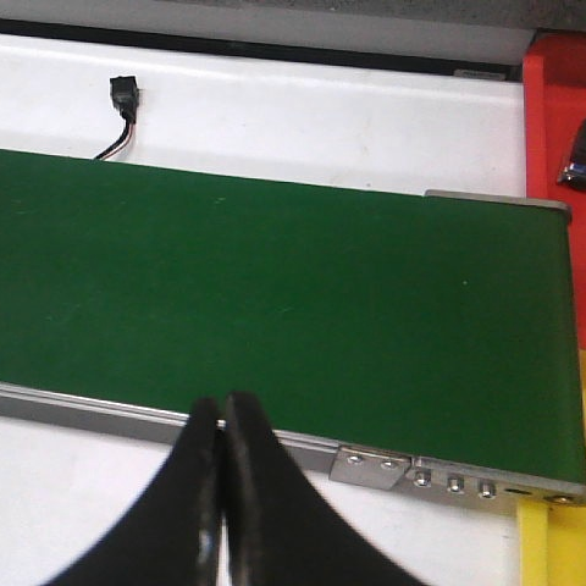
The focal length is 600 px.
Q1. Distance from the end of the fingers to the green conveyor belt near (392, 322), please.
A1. 21.1 cm.

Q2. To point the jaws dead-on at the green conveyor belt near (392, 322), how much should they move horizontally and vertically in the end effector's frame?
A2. Right: 8.3 cm, down: 5.9 cm.

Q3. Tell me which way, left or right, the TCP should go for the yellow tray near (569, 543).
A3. Right.

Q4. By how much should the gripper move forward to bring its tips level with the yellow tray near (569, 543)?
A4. 15.1 cm.

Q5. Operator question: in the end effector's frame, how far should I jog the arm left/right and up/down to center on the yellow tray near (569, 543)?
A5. Right: 17.7 cm, down: 17.0 cm.

